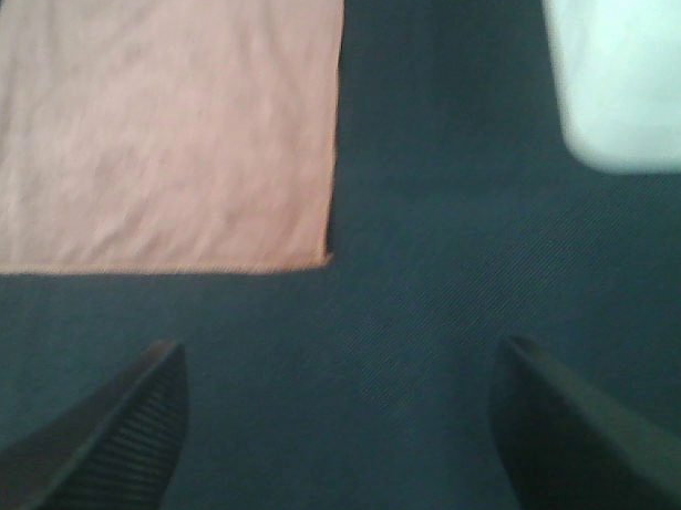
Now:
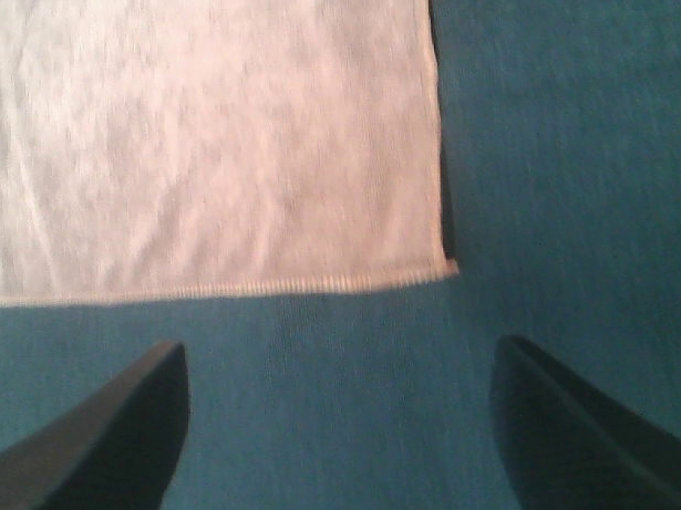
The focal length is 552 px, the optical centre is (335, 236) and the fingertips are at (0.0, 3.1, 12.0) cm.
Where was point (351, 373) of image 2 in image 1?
[250, 324]
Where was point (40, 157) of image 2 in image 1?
[32, 170]
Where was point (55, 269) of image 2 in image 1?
[19, 246]
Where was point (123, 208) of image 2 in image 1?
[96, 211]
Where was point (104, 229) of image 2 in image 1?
[74, 223]
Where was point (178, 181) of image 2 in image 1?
[148, 198]
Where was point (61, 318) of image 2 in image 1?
[10, 281]
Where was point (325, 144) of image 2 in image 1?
[261, 188]
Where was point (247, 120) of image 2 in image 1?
[210, 168]
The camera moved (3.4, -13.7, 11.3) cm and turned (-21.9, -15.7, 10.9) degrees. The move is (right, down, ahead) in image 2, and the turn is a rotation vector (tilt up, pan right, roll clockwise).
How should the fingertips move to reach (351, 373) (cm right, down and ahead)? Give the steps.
Same point in image 1: (250, 324)
Lens distortion: small
Without the rotation = (250, 324) rotated by (21.9, 15.7, -10.9) degrees = (401, 110)
Disparity in y = 110 - 373 = -263 px
Pixels from centre = 110 - 236 = -126 px
Depth = (focal length · move down - pixels from centre · move ahead) / disparity = (552 · (-13.7) - (-126) · 11.3) / (-263) = (-7562.4 - (-1423.8)) / (-263) = -6138.6 / (-263) = 23.3 cm
Right of the camera = (x - centre x) · depth / focal length = (351 - 335) · 23.3 / 552 = 0.7 cm
Down from the camera = (y - centre y) · depth / focal length = (373 - 236) · 23.3 / 552 = 5.8 cm
From the fingertips = (right, down, depth) - fingertips = (0.7, 5.8, 23.3) - (0.0, 3.1, 12.0) = (0.7, 2.7, 11.3) cm
Between the fingers? no
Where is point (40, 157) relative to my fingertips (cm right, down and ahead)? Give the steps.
Same point in image 1: (32, 170)
Lens distortion: small
Without the rotation = (32, 170) rotated by (21.9, 15.7, -10.9) degrees = (161, 3)
Disparity in y = 3 - 157 = -154 px
Pixels from centre = 3 - 236 = -233 px
Depth = (focal length · move down - pixels from centre · move ahead) / disparity = (552 · (-13.7) - (-233) · 11.3) / (-154) = (-7562.4 - (-2632.9)) / (-154) = -4929.5 / (-154) = 32.0 cm
Right of the camera ≈ -16.9 cm
Down from the camera ≈ -4.5 cm
From the fingertips = (right, down, depth) - fingertips = (-16.9, -4.5, 32.0) - (0.0, 3.1, 12.0) = (-16.9, -7.6, 20.0) cm
Between the fingers? no
